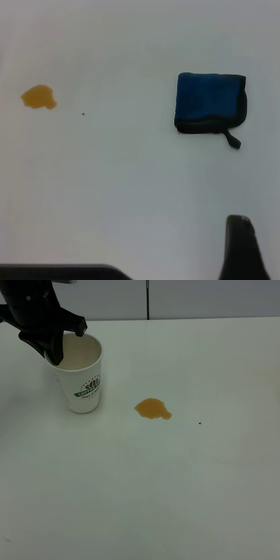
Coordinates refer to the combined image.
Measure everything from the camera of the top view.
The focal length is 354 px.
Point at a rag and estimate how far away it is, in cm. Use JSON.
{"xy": [210, 102], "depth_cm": 56.6}
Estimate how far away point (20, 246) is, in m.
0.481
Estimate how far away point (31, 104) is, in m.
0.609
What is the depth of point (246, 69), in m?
0.623
